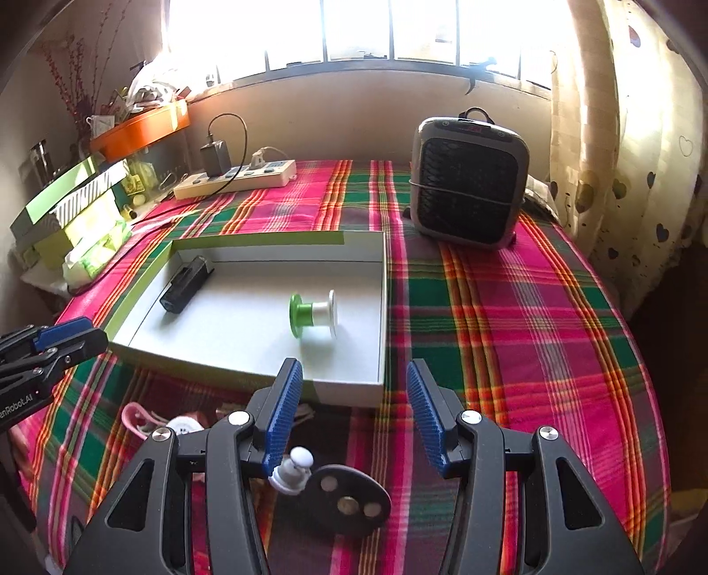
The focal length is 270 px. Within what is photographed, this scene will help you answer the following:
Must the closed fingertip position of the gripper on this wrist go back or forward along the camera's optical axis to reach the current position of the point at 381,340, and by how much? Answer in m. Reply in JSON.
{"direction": "forward", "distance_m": 0.051}

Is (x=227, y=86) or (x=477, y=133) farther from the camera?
(x=227, y=86)

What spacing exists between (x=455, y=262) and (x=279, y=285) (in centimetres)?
17.1

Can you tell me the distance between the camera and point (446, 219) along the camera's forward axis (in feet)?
0.837

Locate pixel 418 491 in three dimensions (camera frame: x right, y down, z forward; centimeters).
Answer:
(3.8, 11.0, 12.2)

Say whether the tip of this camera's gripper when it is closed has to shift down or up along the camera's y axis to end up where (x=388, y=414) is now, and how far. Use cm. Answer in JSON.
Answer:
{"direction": "down", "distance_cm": 3.7}

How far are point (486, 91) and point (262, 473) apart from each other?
2.111 feet

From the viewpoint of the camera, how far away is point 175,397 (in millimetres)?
166

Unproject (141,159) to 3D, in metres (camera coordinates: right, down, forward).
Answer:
(-0.472, -0.309, 0.416)

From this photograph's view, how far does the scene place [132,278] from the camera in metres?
0.274

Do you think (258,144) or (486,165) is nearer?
(486,165)

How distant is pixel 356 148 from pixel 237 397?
0.547 m

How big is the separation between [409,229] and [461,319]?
133 mm

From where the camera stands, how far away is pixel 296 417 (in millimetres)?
153

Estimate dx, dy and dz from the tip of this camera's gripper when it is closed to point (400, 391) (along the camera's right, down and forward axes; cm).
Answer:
(3.1, 2.5, 4.0)

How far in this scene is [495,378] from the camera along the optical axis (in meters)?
0.168

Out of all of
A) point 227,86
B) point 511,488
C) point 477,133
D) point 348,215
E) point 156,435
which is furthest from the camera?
point 227,86

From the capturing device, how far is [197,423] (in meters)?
0.119

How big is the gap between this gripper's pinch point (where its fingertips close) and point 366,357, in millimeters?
59

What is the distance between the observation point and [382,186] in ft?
1.306

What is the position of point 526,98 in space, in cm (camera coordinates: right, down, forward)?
(36.8, -41.7, 36.9)

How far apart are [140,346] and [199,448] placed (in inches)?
7.85

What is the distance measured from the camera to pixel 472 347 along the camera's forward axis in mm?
188

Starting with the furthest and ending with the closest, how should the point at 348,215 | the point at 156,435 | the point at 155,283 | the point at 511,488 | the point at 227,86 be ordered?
1. the point at 227,86
2. the point at 348,215
3. the point at 155,283
4. the point at 511,488
5. the point at 156,435

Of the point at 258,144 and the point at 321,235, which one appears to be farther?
the point at 258,144

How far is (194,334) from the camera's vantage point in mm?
206

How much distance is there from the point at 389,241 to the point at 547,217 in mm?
278
